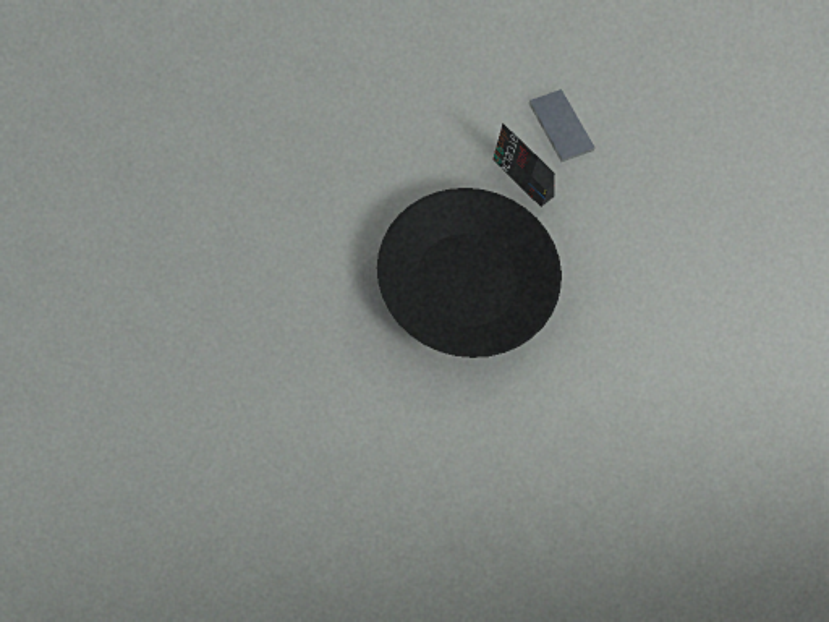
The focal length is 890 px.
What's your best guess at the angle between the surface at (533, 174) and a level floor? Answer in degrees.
90
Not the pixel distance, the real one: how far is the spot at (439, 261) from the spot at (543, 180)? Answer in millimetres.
106
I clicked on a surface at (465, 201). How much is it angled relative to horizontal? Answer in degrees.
36
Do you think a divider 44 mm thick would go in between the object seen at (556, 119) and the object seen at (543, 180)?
Nope
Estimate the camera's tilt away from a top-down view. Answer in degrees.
22
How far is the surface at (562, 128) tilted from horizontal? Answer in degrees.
0
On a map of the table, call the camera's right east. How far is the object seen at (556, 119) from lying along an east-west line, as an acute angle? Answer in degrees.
66
